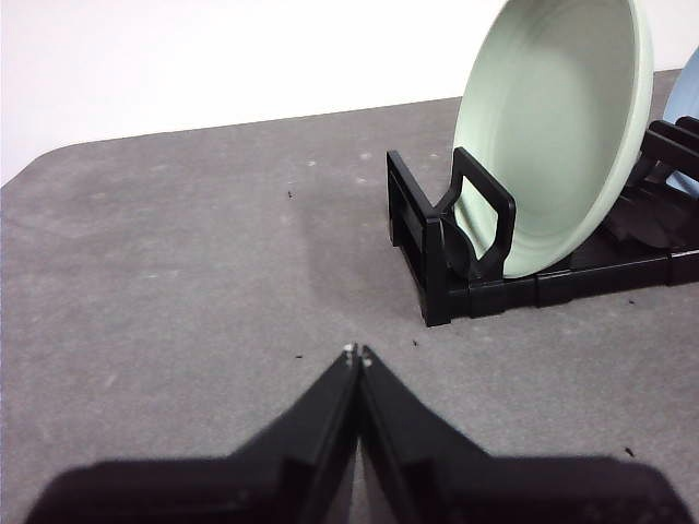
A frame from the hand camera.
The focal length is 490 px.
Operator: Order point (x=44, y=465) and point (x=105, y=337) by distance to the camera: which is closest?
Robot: point (x=44, y=465)
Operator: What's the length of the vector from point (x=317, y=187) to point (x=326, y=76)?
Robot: approx. 280 mm
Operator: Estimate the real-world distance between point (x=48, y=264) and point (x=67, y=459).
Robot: approx. 229 mm
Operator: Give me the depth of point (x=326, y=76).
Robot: approx. 728 mm
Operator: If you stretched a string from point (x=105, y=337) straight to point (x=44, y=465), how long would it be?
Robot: approx. 99 mm
